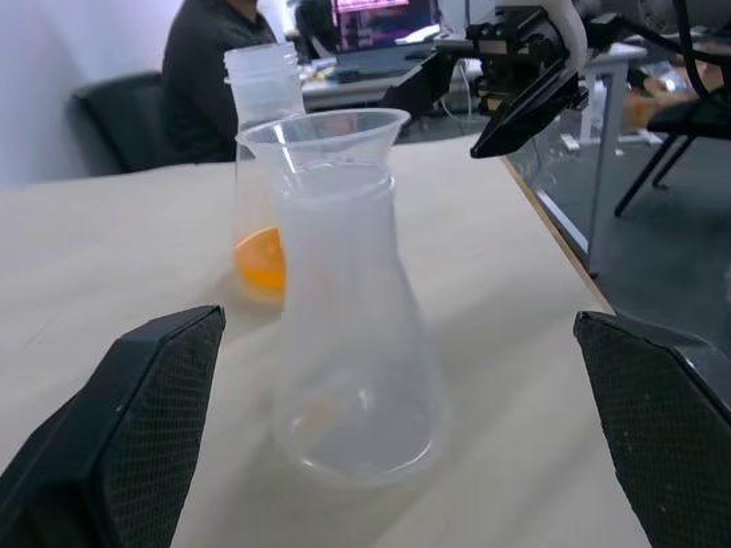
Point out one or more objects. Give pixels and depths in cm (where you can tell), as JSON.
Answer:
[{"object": "seated person", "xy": [220, 36], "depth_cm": 91.5}, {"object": "see-through funnel", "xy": [324, 140]}]

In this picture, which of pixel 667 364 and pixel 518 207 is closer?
pixel 667 364

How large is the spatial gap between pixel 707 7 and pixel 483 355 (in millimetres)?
254

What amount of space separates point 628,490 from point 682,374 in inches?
0.93

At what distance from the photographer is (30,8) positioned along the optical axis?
2.802ft

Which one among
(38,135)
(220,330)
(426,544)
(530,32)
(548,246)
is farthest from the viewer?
(38,135)

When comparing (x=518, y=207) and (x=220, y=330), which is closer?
(x=220, y=330)

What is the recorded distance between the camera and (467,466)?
22.9 cm

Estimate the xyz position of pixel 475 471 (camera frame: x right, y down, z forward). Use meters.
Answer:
(0.049, 0.088, 0.226)

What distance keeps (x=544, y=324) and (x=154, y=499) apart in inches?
11.43

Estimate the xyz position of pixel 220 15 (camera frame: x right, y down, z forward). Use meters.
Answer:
(-0.257, -0.461, 0.925)

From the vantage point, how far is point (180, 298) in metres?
0.399

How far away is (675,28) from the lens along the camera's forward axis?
31.6 cm

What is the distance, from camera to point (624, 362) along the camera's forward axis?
0.271ft

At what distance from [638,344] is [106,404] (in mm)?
76

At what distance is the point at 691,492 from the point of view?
0.065 m

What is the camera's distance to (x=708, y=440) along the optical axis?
0.063 meters

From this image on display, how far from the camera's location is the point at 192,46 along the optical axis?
0.911 metres
